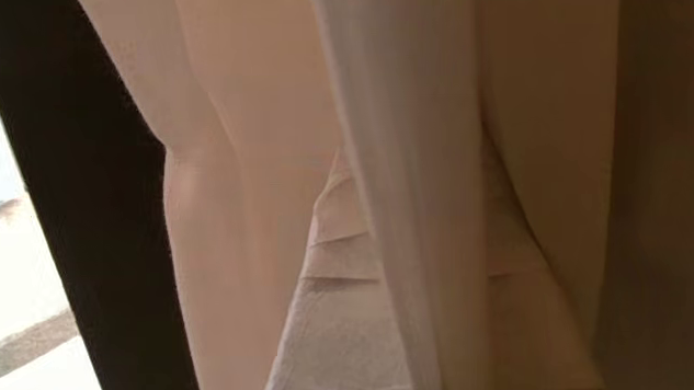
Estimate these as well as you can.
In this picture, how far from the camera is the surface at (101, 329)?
0.434 metres
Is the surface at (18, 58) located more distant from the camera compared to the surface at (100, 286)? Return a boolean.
False
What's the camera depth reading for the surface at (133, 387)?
0.452 metres
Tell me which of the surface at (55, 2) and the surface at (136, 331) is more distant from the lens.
The surface at (136, 331)
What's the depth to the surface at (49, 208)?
0.383 metres
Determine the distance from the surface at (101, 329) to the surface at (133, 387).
0.045 metres
